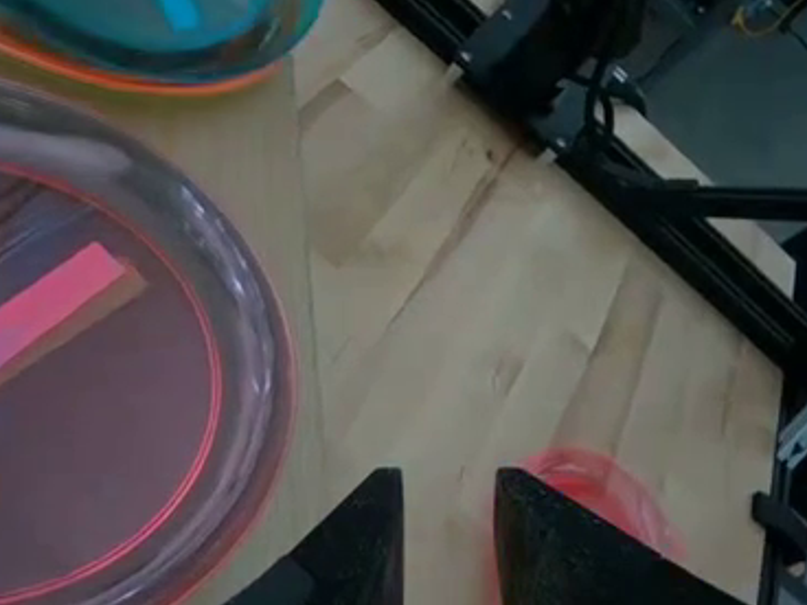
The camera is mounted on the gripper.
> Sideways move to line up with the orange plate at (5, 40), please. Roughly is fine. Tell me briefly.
12 centimeters to the left.
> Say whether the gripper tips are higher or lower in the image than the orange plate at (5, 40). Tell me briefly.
In the image, the gripper tips appear lower than the orange plate at (5, 40).
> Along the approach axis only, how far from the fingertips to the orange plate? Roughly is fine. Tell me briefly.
Estimated 13 centimeters.
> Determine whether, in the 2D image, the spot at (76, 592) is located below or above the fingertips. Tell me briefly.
In the 2D image, the spot at (76, 592) is below the fingertips.
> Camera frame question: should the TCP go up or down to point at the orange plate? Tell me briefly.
Move the hand up.
